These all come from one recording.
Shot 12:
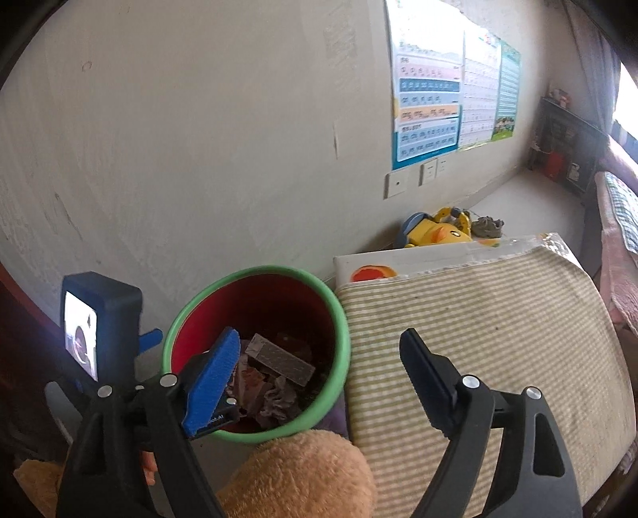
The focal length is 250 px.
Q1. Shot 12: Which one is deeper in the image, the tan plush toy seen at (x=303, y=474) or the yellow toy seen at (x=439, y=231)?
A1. The yellow toy

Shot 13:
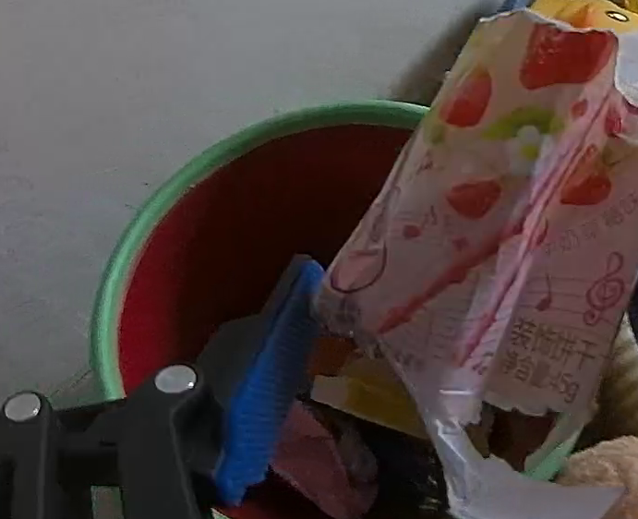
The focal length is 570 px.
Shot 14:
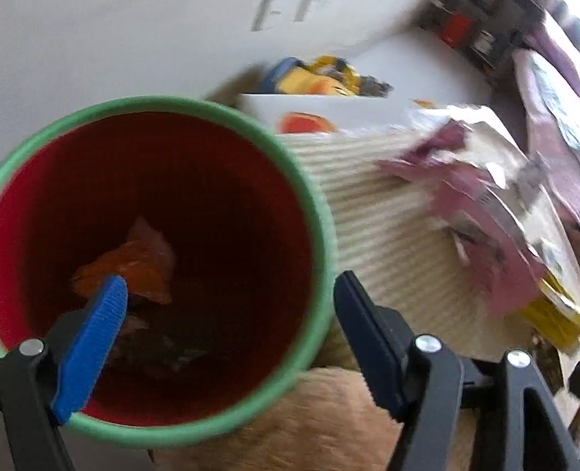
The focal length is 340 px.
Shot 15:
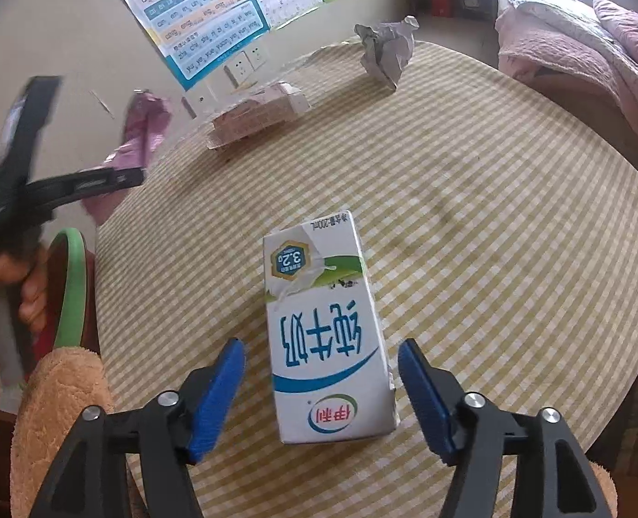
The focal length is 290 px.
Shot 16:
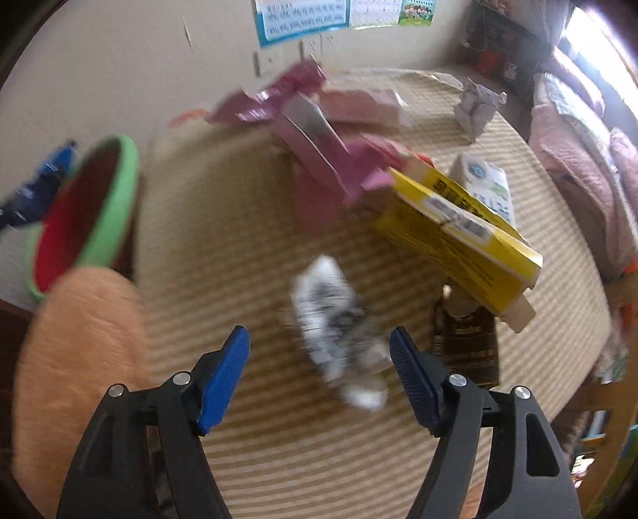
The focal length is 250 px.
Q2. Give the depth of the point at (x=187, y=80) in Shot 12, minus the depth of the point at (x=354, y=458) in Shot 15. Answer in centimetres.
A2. 15.1 cm

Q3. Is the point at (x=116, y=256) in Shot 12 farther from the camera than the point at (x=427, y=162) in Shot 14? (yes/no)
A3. Yes

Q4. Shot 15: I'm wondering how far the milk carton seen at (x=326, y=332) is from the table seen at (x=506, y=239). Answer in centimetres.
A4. 13.1 cm

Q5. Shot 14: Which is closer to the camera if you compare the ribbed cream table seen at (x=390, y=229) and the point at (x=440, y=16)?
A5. The ribbed cream table seen at (x=390, y=229)

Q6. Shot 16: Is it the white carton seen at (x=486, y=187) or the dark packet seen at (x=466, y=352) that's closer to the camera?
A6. The dark packet

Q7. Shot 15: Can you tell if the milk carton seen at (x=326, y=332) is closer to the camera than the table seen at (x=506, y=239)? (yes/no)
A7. Yes

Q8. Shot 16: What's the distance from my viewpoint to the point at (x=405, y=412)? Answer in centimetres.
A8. 14.4 cm

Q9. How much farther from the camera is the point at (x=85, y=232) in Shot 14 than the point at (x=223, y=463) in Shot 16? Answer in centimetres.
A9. 16.9 cm

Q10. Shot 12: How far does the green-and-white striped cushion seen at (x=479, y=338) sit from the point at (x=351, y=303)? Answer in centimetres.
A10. 18.2 cm

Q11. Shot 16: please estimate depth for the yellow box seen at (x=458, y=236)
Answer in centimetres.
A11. 12.2 cm

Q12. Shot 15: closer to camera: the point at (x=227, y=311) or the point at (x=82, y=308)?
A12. The point at (x=227, y=311)

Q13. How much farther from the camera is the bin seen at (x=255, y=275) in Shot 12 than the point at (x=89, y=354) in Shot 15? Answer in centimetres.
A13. 15.7 cm

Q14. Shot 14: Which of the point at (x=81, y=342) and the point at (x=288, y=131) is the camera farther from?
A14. The point at (x=288, y=131)

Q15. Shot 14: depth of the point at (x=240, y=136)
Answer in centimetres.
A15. 25.3 cm

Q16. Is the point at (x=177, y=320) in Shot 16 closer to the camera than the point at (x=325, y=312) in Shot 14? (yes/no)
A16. Yes

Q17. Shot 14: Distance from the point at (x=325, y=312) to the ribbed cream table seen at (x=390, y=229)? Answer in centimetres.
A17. 13.0 cm

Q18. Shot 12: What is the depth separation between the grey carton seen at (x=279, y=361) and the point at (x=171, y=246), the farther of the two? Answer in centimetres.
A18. 9.6 cm

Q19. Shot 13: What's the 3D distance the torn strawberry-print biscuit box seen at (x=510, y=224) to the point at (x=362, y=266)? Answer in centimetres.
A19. 2.8 cm

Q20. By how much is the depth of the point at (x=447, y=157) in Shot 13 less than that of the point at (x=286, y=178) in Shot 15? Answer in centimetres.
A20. 13.1 cm

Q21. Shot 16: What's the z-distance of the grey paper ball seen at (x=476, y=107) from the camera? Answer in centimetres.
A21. 20.9 cm

